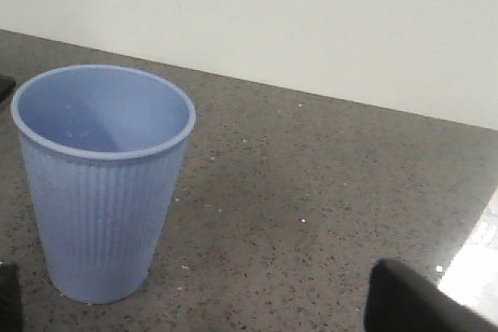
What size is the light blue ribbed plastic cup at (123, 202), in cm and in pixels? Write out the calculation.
Physical size ≈ 11.7 cm
Edge pixels: (92, 65), (142, 281)
Size in the image = √((142 - 92)² + (281 - 65)²) = 222 px
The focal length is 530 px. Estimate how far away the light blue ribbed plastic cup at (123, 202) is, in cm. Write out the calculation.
Depth = focal length · physical size / size in the image = 530 · 11.7 / 222 = 27.9 cm
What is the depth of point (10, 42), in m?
0.52
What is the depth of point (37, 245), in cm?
31.1
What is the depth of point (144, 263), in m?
0.27
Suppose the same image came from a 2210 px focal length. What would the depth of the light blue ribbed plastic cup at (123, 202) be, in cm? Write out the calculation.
Depth = focal length · physical size / size in the image = 2210 · 11.7 / 222 = 116.5 cm
